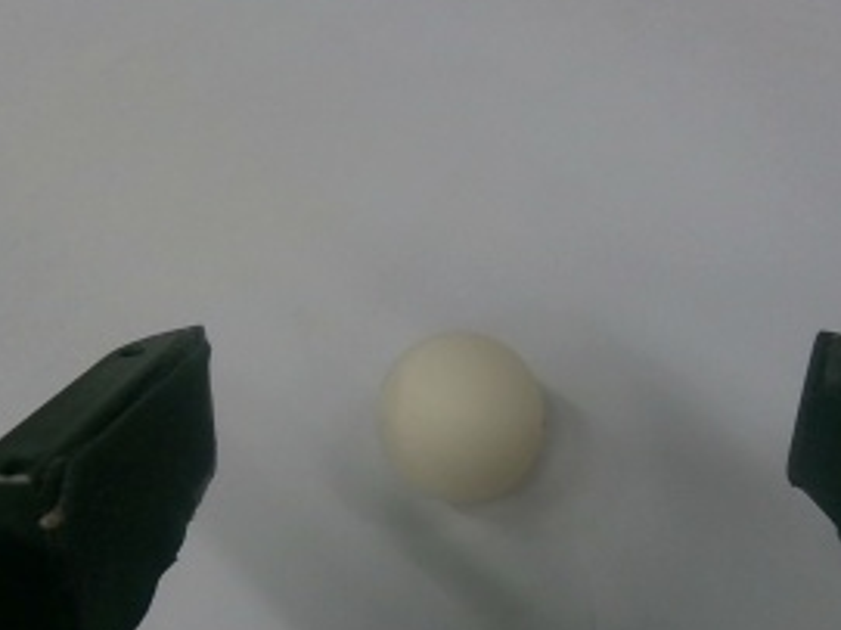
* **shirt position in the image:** not visible
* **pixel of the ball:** (463, 417)
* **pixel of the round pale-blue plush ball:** not visible
